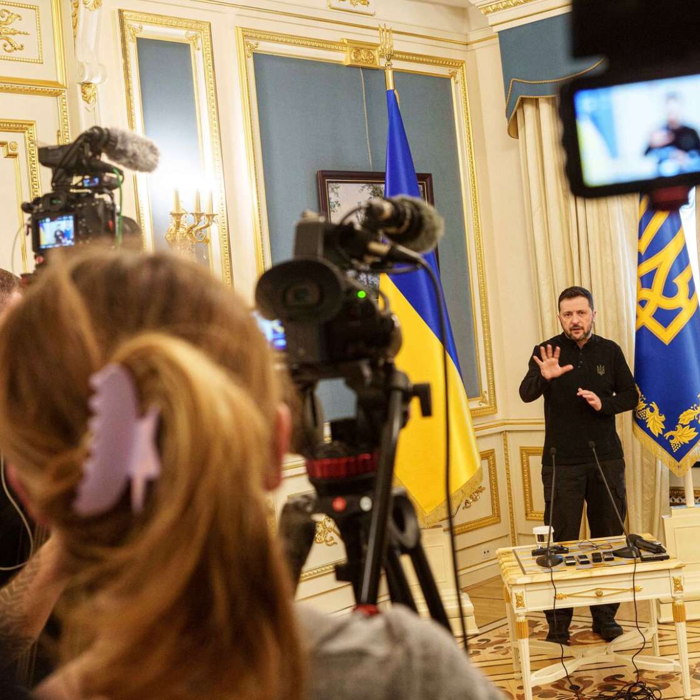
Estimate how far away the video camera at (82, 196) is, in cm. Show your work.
Opposite edges: (21, 206), (160, 158)
Physical size ≈ 27.4 cm
Apparent size = √((160 - 21)² + (206 - 158)²) = 147 px
Focal length ≈ 970 px
Depth = focal length × physical size / apparent size = 970 × 27.4 / 147 = 180.8 cm
